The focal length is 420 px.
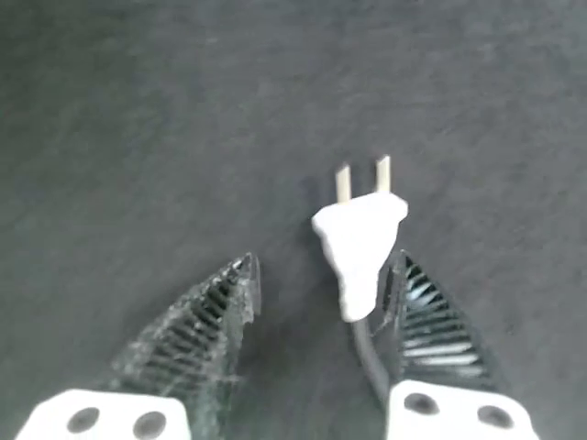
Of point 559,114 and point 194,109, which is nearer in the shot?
point 194,109

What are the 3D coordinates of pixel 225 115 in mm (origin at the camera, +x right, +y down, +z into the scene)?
(-18, -28, 117)

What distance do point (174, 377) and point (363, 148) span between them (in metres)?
0.083

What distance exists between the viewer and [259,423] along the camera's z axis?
0.494 ft

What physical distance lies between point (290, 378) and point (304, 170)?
0.245 ft

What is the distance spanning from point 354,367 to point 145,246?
8.7 cm

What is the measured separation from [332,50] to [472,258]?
0.089 meters

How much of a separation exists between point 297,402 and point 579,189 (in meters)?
0.129

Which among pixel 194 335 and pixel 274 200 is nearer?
pixel 194 335

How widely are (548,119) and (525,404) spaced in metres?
0.122

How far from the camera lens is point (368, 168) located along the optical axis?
0.432 ft

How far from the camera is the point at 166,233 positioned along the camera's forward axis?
123 millimetres

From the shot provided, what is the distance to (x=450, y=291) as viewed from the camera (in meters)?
0.153

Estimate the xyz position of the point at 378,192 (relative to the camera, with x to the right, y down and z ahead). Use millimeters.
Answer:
(29, -7, 134)

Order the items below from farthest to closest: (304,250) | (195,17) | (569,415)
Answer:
(569,415) → (304,250) → (195,17)

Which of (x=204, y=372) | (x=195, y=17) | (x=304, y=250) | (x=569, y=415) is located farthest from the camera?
(x=569, y=415)

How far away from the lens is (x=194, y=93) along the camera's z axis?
0.114m

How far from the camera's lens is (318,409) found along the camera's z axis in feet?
0.508

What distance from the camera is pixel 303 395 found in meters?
0.152

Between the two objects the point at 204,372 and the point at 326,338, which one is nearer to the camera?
the point at 204,372

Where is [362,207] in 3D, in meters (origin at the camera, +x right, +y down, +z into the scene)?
(0.024, -0.002, 0.132)

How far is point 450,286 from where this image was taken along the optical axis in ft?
0.500

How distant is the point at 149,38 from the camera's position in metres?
0.107
